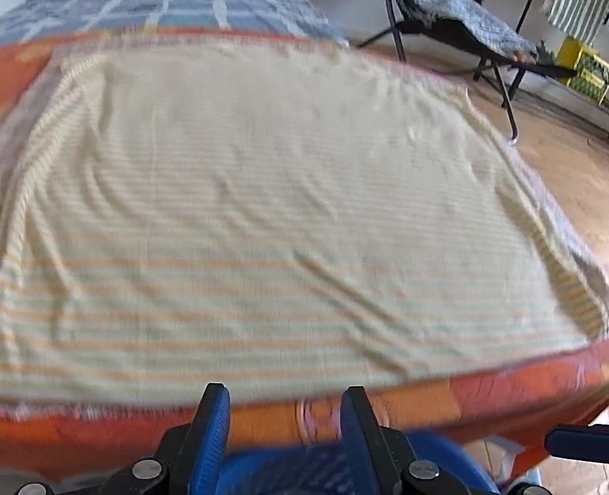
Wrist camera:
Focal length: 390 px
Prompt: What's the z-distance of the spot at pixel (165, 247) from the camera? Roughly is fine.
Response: ~236 millimetres

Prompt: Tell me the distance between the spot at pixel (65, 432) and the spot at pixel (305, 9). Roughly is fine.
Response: ~1047 millimetres

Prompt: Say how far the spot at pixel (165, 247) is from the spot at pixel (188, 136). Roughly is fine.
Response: ~130 millimetres

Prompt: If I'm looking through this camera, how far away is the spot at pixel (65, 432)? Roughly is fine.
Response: ~154 millimetres

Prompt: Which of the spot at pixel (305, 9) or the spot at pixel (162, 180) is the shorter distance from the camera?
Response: the spot at pixel (162, 180)

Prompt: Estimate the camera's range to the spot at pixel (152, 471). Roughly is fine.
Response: ~68 millimetres

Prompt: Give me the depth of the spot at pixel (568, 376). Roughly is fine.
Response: ~259 millimetres

